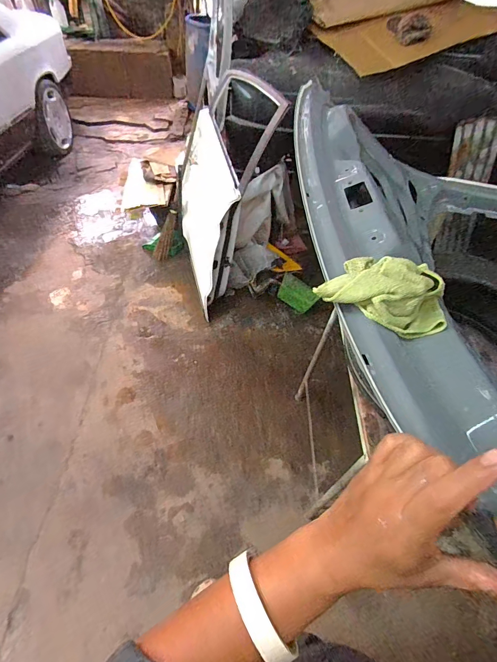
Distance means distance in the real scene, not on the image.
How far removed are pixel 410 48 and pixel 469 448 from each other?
100.12 inches

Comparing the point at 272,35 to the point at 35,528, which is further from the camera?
the point at 272,35

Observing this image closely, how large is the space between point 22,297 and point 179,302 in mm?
974

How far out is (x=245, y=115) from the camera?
2.09 meters

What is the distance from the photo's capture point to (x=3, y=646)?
1110 mm

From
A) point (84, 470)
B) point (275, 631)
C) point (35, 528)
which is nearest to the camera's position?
point (275, 631)

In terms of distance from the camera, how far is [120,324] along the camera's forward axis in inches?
80.54

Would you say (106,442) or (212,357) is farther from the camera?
(212,357)

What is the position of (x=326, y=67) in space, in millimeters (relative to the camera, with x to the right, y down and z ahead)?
(472, -1589, 2041)

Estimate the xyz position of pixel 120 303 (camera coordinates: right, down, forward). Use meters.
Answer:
(-0.822, -0.176, 2.181)

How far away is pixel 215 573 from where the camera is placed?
1301 millimetres

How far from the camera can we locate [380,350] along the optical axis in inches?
14.55

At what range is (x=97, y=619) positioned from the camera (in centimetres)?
115.5

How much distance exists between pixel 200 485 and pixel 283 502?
36.6 cm

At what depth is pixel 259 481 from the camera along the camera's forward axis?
152.5 cm

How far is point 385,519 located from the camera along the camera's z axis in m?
0.24

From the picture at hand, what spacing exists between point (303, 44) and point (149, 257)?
1692 millimetres

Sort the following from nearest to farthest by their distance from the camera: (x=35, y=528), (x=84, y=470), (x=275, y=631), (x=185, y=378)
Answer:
1. (x=275, y=631)
2. (x=35, y=528)
3. (x=84, y=470)
4. (x=185, y=378)

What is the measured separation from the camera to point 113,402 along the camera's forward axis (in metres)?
1.69

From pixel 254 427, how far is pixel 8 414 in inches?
46.67

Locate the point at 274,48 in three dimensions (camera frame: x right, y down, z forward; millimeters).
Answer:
(156, -1679, 2007)

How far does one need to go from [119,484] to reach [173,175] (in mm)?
2058

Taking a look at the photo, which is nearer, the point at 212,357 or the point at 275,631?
the point at 275,631
